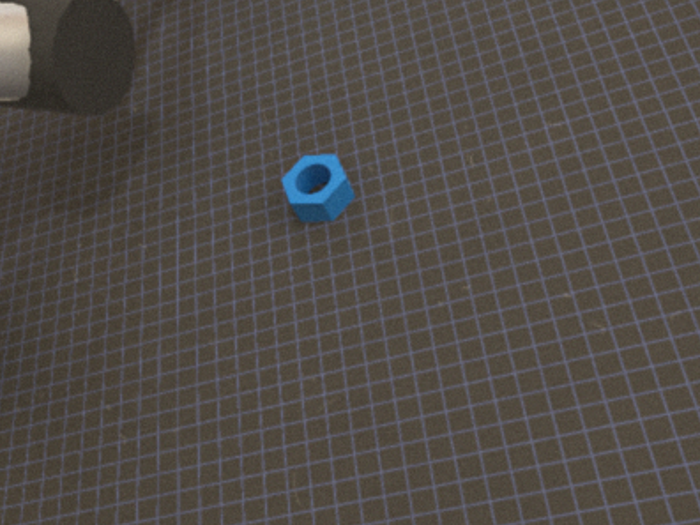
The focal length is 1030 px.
Tell me the distance from the viewpoint to the nut at (315, 175).
1. 2922 mm
2. 1796 mm
3. 678 mm
4. 1104 mm
3
Tell me the distance from the viewpoint to the point at (29, 69).
1. 151 mm
2. 309 mm
3. 634 mm
3
Tell me the distance from the viewpoint to the point at (485, 292).
1. 1103 mm
2. 180 mm
3. 602 mm
4. 329 mm
3
Tell me the distance from the viewpoint to the point at (122, 50).
1. 316 mm
2. 680 mm
2
Tell me the distance from the viewpoint to the point at (106, 62).
1. 668 mm
2. 411 mm
1
Tell me the distance from the viewpoint to the point at (184, 517).
1. 980 mm
2. 2772 mm
3. 1648 mm
4. 582 mm
4
How far does the camera sit from the point at (198, 53)?
1. 799 mm
2. 431 mm
1
